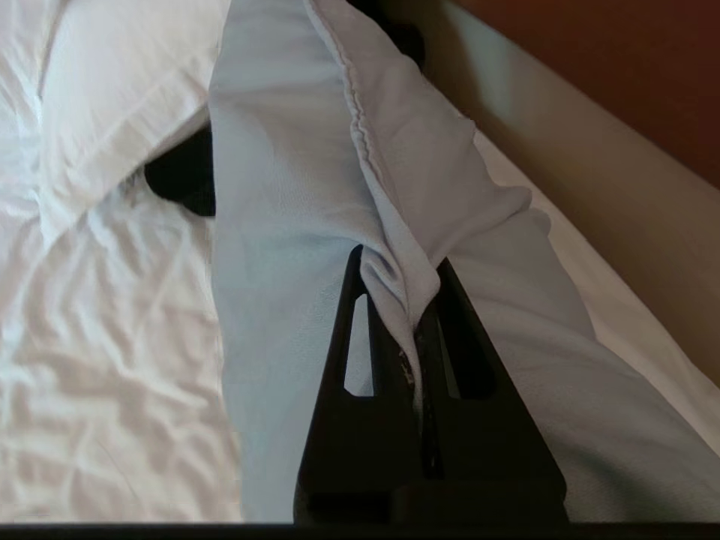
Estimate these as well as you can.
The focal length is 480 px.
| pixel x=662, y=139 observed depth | 427mm |
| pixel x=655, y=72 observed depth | 395mm |
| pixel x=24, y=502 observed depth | 478mm |
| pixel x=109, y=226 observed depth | 658mm |
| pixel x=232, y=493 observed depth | 461mm |
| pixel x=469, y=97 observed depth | 684mm |
